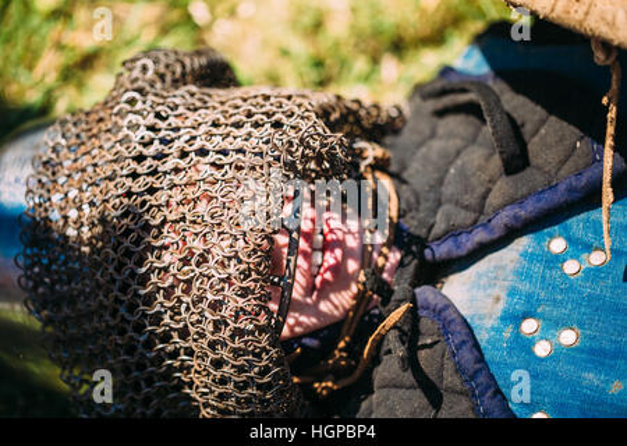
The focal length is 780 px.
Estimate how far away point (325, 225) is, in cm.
57.1
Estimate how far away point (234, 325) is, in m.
0.529
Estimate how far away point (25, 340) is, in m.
0.630
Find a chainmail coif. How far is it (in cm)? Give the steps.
Position in the image: (174, 234)
Endpoints: (110, 413), (230, 70)
Apparent span = sqrt((230 - 110)^2 + (413 - 70)^2) = 363 px
Real span ≈ 26.0 cm
Distance = focal length * real span / apparent span = 780 * 26.0 / 363 = 55.9 cm
